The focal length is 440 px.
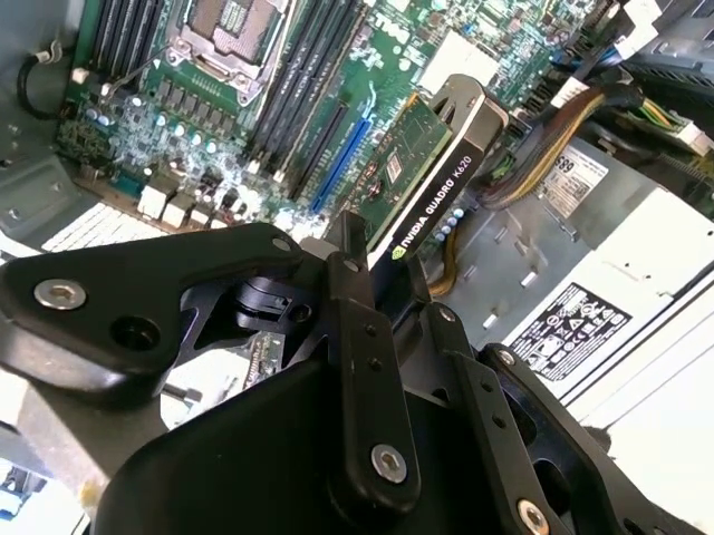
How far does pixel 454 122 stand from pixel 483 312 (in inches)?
8.04

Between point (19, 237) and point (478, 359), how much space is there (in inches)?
10.72

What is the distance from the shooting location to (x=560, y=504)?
90 mm

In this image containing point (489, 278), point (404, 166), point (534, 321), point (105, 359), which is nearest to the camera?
point (105, 359)

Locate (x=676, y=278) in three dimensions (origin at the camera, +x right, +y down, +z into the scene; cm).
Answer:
(18.4, 0.7, 25.0)

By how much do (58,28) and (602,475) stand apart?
389 millimetres

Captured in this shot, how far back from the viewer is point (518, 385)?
0.109 metres

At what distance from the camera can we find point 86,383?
0.061 m

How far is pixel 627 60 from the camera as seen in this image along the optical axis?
296 mm

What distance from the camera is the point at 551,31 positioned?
314 mm

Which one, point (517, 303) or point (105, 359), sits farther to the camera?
point (517, 303)

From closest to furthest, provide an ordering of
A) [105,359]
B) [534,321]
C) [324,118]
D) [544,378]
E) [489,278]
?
1. [105,359]
2. [534,321]
3. [544,378]
4. [489,278]
5. [324,118]

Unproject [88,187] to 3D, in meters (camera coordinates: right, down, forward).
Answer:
(-0.209, -0.062, 0.342)

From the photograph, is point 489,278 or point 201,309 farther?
point 489,278

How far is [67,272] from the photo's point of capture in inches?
2.69

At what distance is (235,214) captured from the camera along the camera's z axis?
380mm

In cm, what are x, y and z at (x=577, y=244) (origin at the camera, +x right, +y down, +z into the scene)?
(12.9, -1.3, 25.5)

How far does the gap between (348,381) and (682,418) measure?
66.4 cm

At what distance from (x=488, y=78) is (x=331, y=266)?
0.274 metres

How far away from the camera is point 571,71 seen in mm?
314

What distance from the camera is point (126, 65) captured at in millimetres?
321

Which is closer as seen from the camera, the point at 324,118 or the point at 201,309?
the point at 201,309

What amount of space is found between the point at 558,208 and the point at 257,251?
0.801 ft
